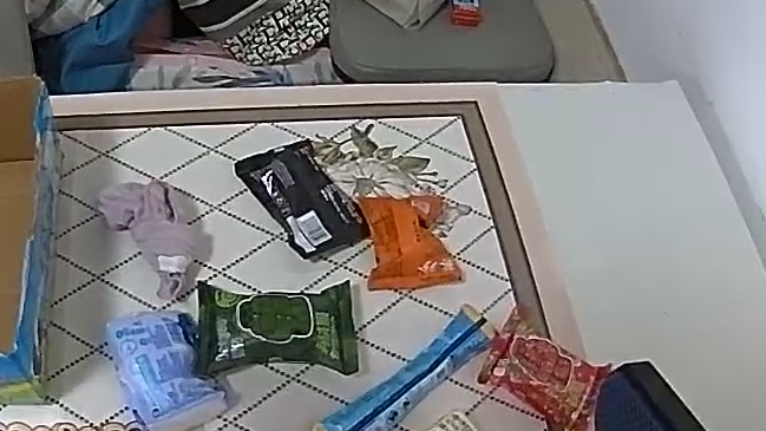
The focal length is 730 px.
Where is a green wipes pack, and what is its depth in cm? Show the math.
Pixel: (276, 327)
Endpoints: (200, 332), (359, 327)
Size in pixels = √((359 - 200)² + (332 - 327)²) = 159 px
Actual size ≈ 12.7 cm
Depth = focal length · actual size / size in pixels = 730 · 12.7 / 159 = 58.3 cm
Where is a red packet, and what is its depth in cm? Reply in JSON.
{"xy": [542, 372], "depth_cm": 55.6}
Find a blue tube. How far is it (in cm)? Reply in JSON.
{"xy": [401, 397], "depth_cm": 54.7}
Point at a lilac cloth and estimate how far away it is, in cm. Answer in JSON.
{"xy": [157, 226], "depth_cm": 60.1}
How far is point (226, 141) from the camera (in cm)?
71.2
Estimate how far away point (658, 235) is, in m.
0.680
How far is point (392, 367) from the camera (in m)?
0.583
